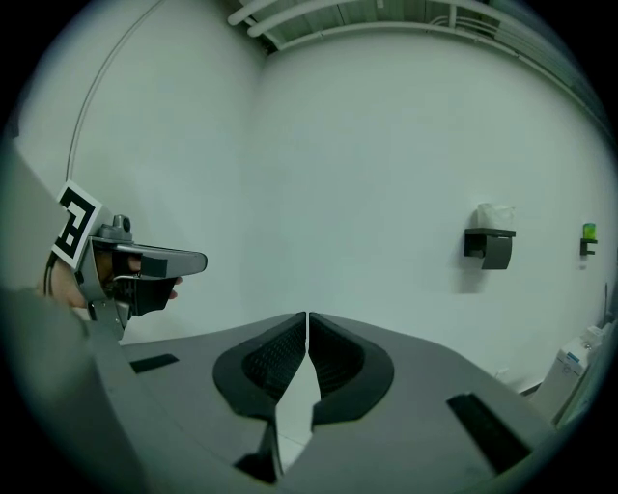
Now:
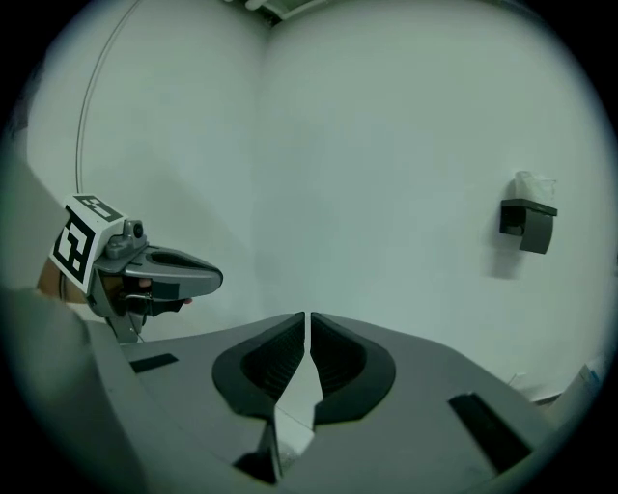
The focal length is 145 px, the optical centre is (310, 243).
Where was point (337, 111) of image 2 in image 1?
[324, 153]
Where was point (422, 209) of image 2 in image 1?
[396, 242]
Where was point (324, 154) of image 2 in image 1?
[311, 192]
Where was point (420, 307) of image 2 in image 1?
[399, 325]
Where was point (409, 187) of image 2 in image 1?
[385, 224]
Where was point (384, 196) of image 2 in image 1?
[364, 232]
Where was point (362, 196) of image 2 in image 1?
[344, 231]
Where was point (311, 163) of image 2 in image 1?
[298, 199]
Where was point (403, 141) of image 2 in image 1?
[380, 184]
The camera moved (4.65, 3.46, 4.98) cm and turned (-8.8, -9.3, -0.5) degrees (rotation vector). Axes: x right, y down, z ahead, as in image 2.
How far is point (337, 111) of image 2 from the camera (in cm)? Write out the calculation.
In image 1: (324, 153)
Lens distortion: too large to triangulate
Depth ≈ 45.0 cm
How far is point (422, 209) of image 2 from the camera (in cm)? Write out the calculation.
In image 1: (396, 242)
Lens distortion: too large to triangulate
Depth ≈ 38.8 cm
